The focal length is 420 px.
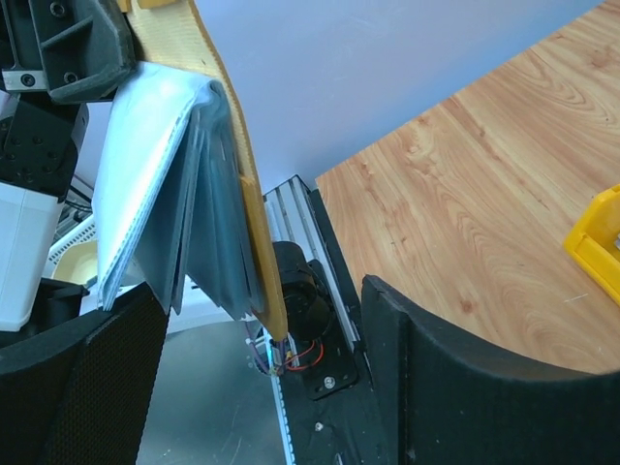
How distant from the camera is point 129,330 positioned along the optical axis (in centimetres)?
10.2

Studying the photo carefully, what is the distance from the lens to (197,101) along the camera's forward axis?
9.8cm

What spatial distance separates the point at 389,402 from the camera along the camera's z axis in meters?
0.107

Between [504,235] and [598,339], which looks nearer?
[598,339]

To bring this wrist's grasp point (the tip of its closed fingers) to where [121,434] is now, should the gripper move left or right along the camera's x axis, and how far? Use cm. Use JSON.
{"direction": "left", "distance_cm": 3.0}

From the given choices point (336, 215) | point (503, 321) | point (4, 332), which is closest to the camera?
point (4, 332)

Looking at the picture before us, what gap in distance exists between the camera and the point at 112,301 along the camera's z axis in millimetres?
103

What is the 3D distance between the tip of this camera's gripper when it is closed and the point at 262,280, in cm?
2.6

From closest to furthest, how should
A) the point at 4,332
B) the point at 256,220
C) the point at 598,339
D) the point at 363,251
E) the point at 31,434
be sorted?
the point at 31,434 → the point at 256,220 → the point at 4,332 → the point at 598,339 → the point at 363,251

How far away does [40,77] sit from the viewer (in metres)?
0.188

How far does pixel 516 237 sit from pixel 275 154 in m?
0.412

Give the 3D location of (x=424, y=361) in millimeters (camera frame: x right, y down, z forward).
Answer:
(22, 25, 81)

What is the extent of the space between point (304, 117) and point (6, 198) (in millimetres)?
490

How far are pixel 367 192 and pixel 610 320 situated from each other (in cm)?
35.4

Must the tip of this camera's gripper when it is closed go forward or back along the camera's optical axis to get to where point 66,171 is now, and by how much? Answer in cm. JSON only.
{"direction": "forward", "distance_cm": 15.3}

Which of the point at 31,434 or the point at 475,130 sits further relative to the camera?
the point at 475,130

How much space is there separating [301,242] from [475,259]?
0.269m

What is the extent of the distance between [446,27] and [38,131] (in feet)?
1.957

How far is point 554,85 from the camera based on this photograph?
599mm

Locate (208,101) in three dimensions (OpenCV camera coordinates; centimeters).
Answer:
(-2.5, -3.2, 9.9)

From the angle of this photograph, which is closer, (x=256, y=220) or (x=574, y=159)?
(x=256, y=220)

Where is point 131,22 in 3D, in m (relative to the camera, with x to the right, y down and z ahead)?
(-0.060, -0.070, 0.135)

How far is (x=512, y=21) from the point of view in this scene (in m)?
0.665

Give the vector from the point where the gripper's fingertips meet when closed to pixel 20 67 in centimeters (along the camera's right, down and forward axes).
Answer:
(-12.3, -9.8, 4.0)

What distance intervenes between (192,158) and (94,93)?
10.6cm

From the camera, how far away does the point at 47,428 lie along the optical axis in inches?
2.62

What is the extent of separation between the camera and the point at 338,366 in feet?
1.693
